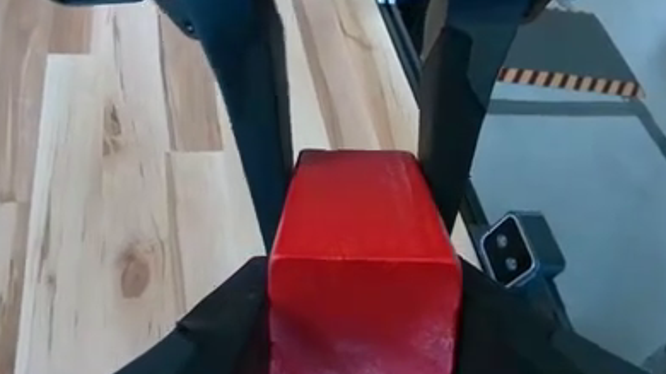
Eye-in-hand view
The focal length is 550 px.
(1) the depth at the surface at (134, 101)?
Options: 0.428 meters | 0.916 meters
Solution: 0.428 meters
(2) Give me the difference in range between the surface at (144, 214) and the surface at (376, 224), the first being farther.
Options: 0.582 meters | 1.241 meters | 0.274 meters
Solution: 0.274 meters
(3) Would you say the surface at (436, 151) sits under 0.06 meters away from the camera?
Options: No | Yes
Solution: No
